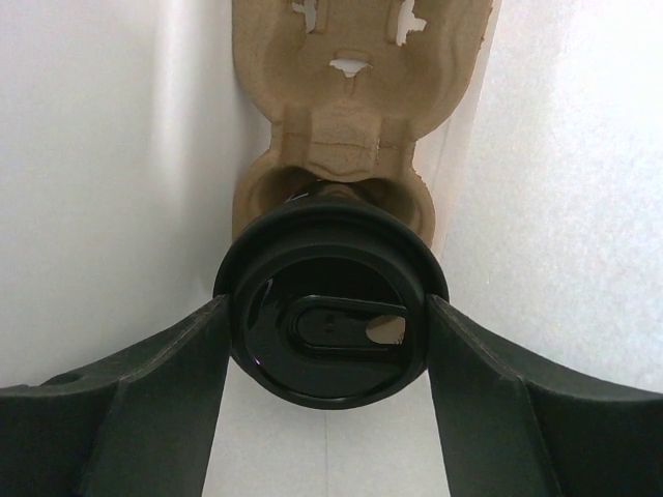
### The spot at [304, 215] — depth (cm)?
14.4

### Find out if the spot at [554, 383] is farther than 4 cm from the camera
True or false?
True

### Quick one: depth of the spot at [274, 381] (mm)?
157

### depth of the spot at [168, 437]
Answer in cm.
8.9

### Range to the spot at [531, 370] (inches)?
3.2

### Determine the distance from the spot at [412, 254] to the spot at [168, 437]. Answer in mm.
95

